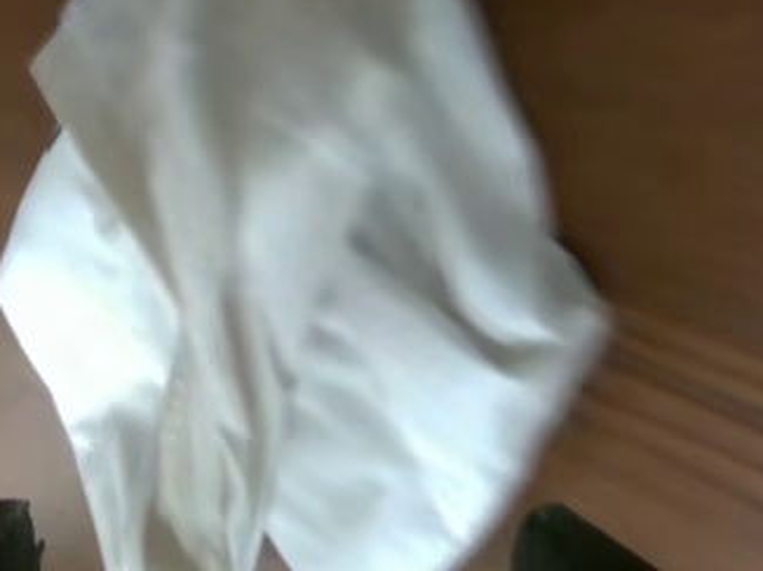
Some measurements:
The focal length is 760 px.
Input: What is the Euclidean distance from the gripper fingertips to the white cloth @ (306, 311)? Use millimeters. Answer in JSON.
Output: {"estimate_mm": 131}
